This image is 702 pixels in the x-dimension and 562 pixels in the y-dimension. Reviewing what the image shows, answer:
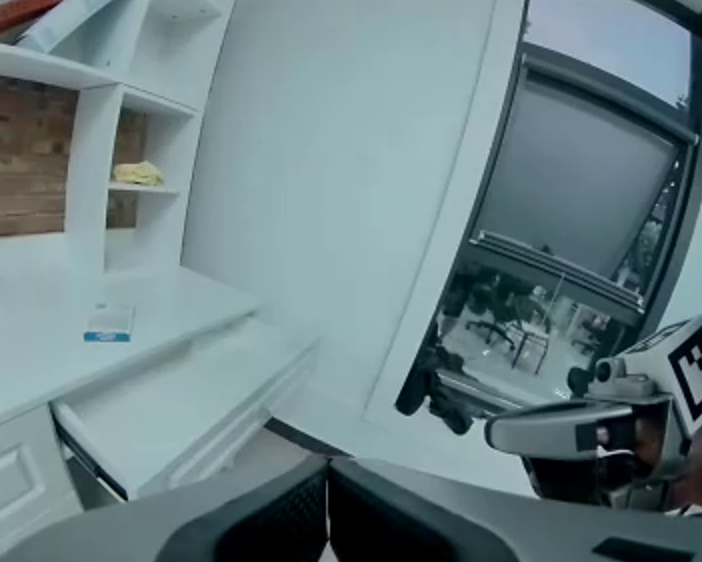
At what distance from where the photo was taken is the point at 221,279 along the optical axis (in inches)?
48.40

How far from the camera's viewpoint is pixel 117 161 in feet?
2.810

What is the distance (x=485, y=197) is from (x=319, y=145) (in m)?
0.679

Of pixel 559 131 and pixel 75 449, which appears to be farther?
pixel 559 131

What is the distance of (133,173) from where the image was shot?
706mm

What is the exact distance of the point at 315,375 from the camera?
118.7 cm

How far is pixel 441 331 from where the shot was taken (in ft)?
4.312

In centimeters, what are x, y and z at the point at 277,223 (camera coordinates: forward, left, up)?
(111.3, 27.6, 22.2)

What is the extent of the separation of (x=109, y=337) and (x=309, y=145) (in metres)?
0.881

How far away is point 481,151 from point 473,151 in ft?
0.083

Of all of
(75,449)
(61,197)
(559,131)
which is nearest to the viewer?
(75,449)

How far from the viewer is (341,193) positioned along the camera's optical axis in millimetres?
1036

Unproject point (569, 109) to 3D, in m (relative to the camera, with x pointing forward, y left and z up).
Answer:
(1.030, -0.893, 0.710)

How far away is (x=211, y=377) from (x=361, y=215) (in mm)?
698

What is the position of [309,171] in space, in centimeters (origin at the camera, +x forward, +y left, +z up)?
(105.1, 14.6, 39.5)

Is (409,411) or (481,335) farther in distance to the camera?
(481,335)

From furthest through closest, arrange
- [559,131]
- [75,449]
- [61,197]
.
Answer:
[559,131]
[61,197]
[75,449]

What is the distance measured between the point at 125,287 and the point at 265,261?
557 mm

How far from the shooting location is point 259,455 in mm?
1159

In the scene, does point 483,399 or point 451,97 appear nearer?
point 451,97

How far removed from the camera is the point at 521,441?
0.184 m

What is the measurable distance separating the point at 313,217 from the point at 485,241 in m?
0.689

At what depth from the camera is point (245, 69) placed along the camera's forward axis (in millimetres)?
1063
